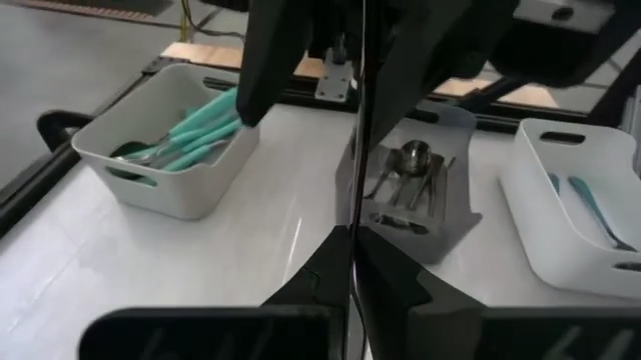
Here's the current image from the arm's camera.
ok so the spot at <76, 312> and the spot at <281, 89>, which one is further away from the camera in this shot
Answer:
The spot at <76, 312>.
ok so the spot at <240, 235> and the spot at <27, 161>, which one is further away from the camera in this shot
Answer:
The spot at <27, 161>.
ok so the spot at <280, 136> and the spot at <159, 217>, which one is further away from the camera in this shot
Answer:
The spot at <280, 136>.
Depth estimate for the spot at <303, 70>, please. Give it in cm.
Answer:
59.5 centimetres.
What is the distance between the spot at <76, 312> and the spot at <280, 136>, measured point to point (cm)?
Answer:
30.4 centimetres.
